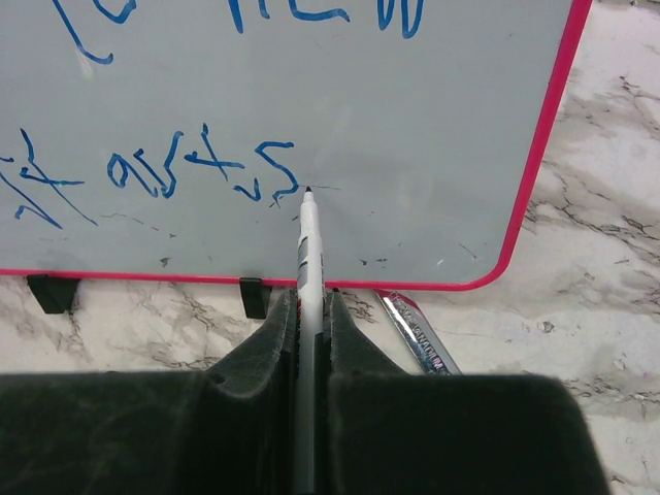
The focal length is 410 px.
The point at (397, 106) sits 161 mm from the camera.
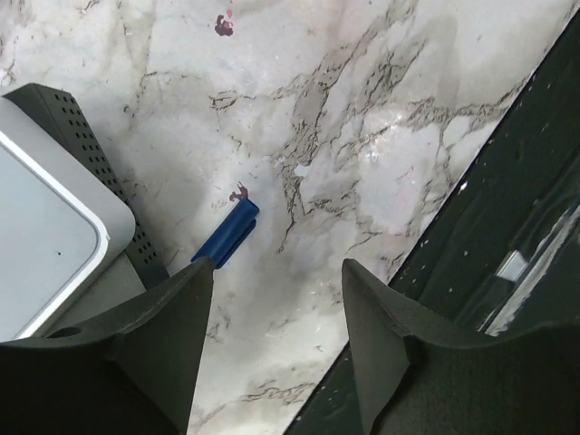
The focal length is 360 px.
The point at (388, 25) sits 168 mm from the camera.
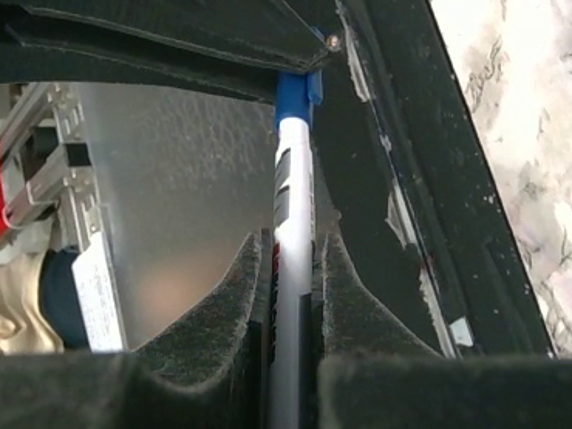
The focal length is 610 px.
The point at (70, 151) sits 748 mm from the camera.
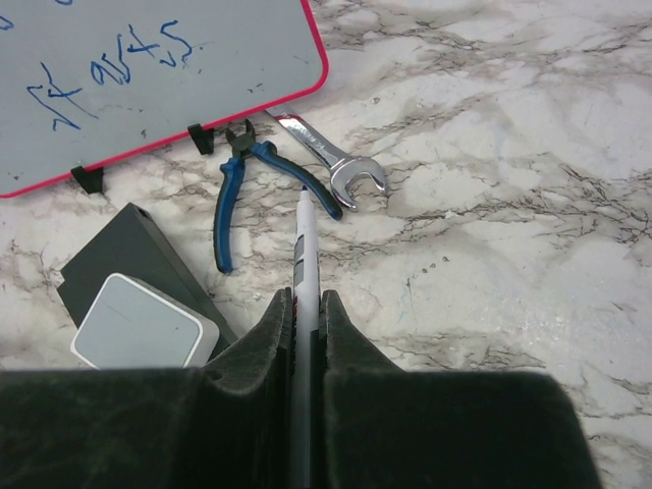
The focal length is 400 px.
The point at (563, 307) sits 283 mm from the camera.
